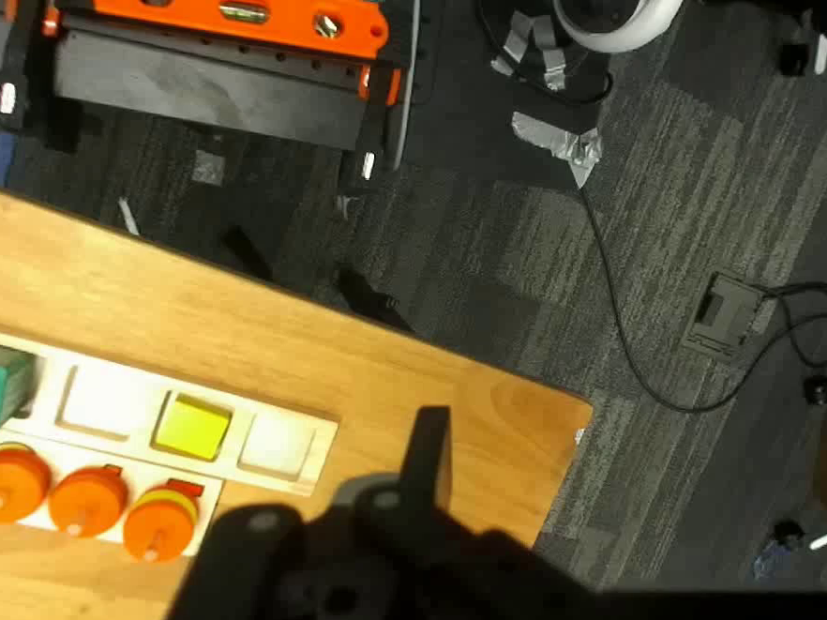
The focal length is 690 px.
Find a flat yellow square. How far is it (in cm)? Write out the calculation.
Pixel: (193, 429)
Opposite edges: (160, 418), (223, 439)
Span in pixels = sqrt((223 - 160)^2 + (439 - 418)^2) = 66 px
Physical span ≈ 3.8 cm
Depth = focal length * physical span / span in pixels = 690 * 3.8 / 66 = 39.7 cm
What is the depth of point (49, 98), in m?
0.481
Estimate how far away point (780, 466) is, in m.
1.699
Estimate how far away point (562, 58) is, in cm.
55.4
